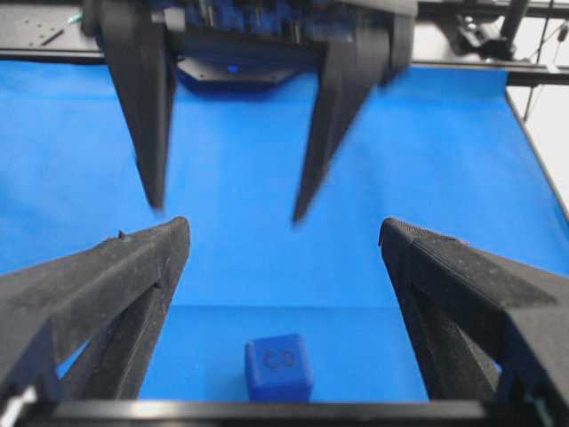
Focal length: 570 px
From the camera's point of view, is the block seen at (279, 366) or point (114, 114) farther away?
=> point (114, 114)
From the camera's point of view, is point (360, 388) or point (524, 197) farther away?
=> point (524, 197)
From the camera's point of view, is point (214, 178) or point (168, 374) farther away?
=> point (214, 178)
From the camera's point of view, is point (503, 130) or point (298, 280) farther away?
=> point (503, 130)
How far is the block seen at (279, 366) from point (360, 388)? In centimetres, please. Leave out the unit.
=> 9.5
